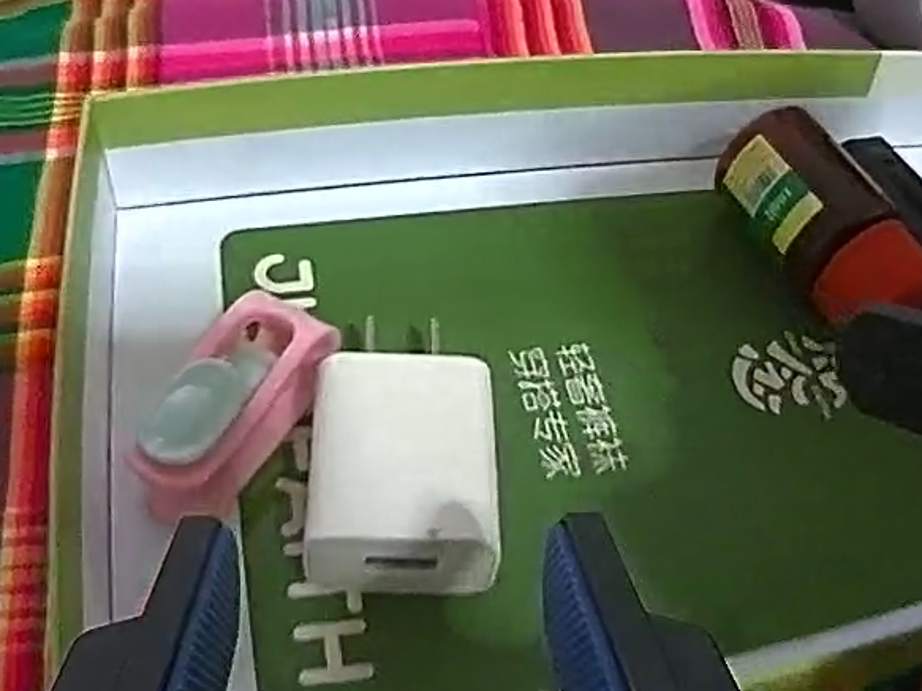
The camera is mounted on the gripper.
Drawing a vertical line through the pink clip at (170, 489), how many of the white charger at (399, 460) and the pink clip at (170, 489) lie strictly to its left in the picture: one or none? None.
The pink clip at (170, 489) lands on which side, left or right, if the image is flipped side-to-side? Right.
